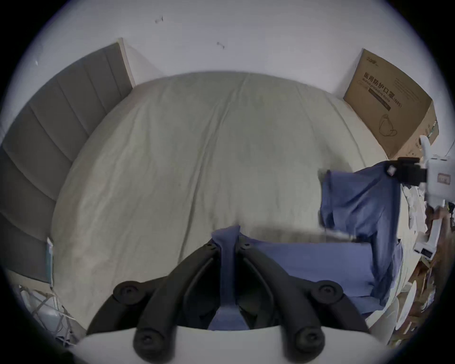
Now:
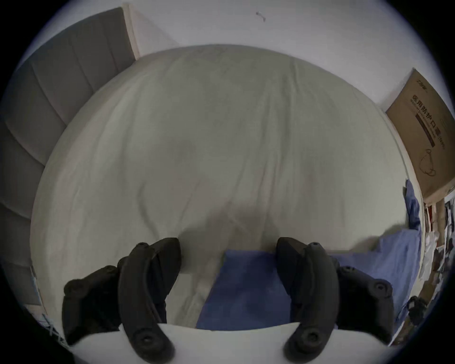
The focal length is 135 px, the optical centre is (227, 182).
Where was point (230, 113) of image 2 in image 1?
[196, 120]
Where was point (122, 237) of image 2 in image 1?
[151, 166]
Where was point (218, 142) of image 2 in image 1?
[191, 131]
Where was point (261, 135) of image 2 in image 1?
[209, 126]
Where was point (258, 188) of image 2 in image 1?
[205, 142]
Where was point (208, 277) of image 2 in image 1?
[186, 170]
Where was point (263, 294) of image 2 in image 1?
[208, 175]
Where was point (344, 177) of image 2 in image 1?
[254, 135]
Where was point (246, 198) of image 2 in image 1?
[200, 146]
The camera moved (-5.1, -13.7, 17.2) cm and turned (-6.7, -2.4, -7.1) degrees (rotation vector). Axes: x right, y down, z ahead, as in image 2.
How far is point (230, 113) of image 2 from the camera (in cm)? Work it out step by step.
Match in image 1: (196, 120)
Lens distortion: too large to triangulate
Depth ~ 15.6 cm
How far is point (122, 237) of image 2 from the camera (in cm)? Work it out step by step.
Match in image 1: (151, 166)
Lens distortion: too large to triangulate
Depth ~ 9.3 cm
